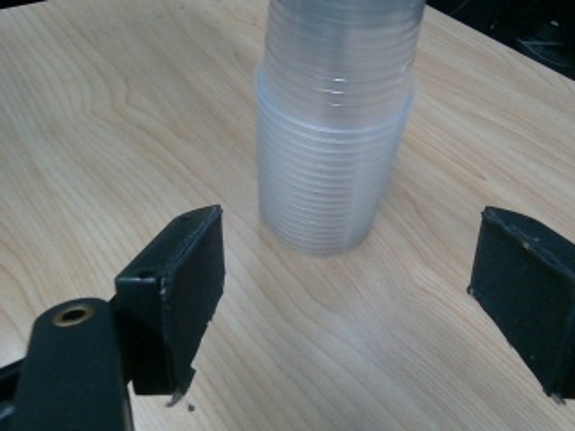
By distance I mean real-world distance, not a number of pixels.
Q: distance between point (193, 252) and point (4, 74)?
about 33.3 centimeters
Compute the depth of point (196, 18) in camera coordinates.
about 39.3 centimeters
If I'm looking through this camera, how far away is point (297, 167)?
about 17.1 centimeters
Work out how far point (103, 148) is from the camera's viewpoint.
about 27.1 centimeters
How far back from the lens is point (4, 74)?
about 31.8 centimeters
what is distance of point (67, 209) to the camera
about 23.7 centimeters
